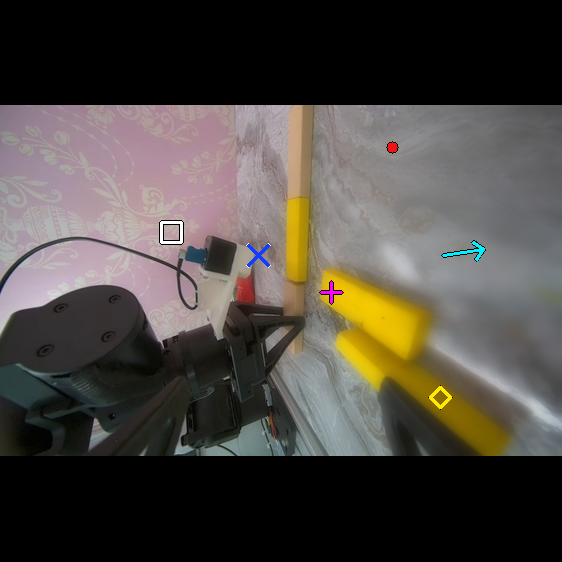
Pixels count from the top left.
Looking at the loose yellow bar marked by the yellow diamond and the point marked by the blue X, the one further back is the point marked by the blue X.
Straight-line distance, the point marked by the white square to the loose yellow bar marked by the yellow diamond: 0.59 m.
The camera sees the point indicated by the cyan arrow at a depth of 0.10 m.
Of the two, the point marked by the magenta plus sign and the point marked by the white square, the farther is the point marked by the white square.
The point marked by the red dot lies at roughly 0.13 m from the camera.
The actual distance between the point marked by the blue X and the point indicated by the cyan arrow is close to 0.34 m.
